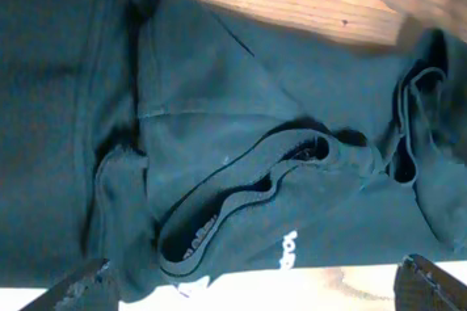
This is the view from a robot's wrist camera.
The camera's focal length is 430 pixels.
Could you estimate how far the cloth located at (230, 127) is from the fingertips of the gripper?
About 17.0 cm
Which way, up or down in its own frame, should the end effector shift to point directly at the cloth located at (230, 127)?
Down
